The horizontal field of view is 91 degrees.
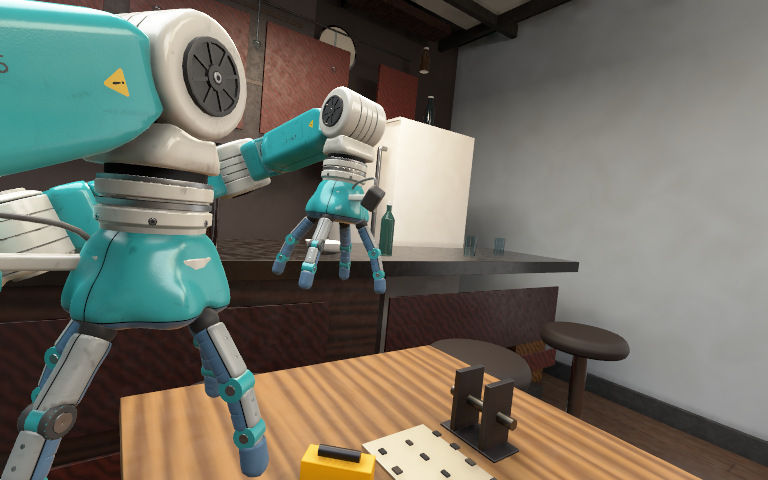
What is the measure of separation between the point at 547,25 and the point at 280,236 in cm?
303.9

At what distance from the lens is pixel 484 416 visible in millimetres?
649

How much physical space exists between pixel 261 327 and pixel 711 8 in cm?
333.3

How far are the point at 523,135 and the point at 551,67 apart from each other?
0.608 meters

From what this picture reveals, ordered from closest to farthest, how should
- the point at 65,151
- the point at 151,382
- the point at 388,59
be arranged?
the point at 65,151
the point at 151,382
the point at 388,59

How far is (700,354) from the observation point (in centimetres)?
243.6

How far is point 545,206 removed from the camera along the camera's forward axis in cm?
334.7

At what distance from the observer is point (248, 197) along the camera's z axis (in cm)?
311.1

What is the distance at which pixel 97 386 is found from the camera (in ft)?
3.606

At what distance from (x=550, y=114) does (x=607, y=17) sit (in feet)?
2.604

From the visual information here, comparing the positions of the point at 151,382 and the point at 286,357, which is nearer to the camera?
the point at 151,382

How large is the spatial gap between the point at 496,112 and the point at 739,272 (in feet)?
7.737

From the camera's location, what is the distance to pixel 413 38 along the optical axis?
3.900 m

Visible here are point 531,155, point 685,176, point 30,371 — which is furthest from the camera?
point 531,155

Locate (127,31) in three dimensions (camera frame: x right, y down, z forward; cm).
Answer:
(-11.3, -9.2, 16.7)

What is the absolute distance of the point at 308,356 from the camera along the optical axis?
4.879 feet

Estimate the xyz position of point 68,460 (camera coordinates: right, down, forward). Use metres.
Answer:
(-0.908, 0.635, 1.088)

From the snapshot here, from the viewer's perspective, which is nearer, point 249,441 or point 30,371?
point 249,441

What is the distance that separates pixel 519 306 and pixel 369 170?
1.351 m

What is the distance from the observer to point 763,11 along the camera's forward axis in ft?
7.402

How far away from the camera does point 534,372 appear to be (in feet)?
9.843

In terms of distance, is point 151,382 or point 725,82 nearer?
point 151,382

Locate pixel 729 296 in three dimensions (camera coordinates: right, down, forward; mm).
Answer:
(2133, 349, 2333)
